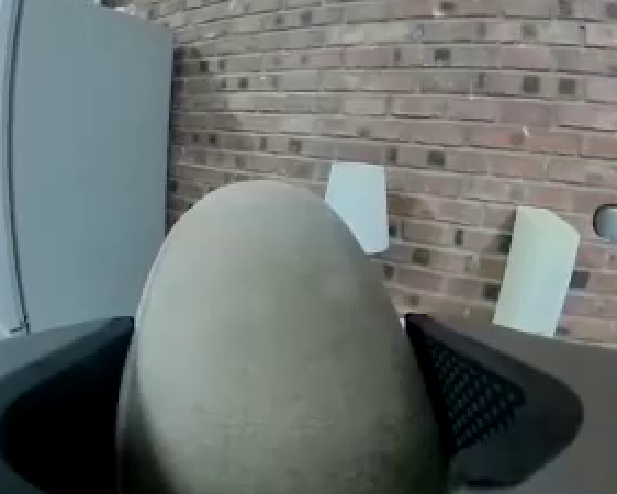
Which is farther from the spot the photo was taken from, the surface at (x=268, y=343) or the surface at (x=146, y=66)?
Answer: the surface at (x=146, y=66)
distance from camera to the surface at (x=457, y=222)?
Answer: 754 millimeters
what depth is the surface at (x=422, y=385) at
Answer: 91 millimeters
